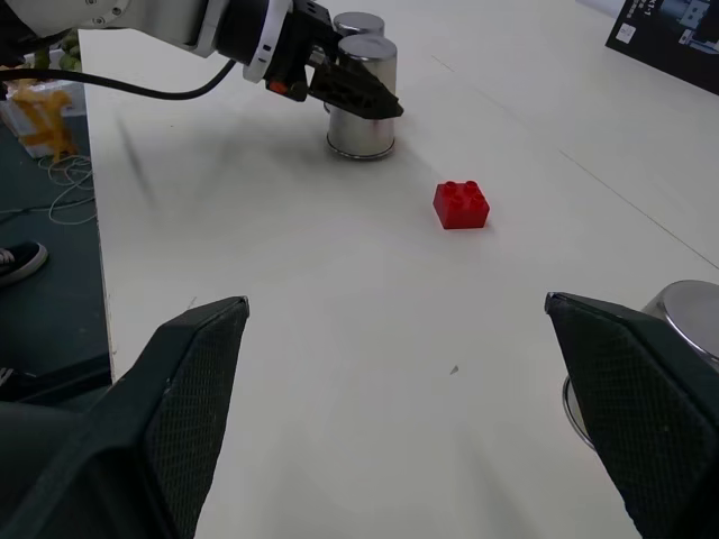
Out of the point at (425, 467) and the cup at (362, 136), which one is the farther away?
the cup at (362, 136)

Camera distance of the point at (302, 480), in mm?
189 mm

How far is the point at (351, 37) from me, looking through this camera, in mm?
326 mm

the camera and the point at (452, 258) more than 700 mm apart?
no

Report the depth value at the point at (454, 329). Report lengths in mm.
258 mm

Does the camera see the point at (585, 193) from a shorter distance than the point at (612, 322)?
no

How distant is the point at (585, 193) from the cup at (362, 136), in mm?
190 mm

